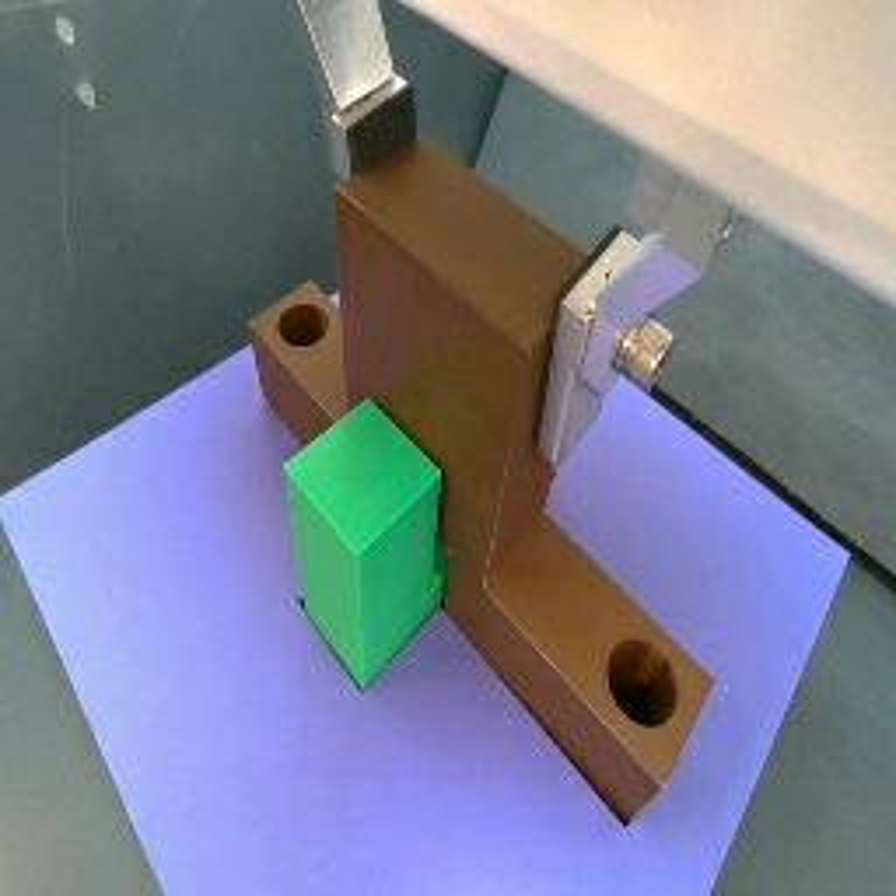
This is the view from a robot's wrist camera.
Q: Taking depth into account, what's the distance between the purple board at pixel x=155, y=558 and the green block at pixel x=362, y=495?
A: That's roughly 92 millimetres.
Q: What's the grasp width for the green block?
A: Approximately 41 millimetres.
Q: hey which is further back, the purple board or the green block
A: The purple board is deeper.
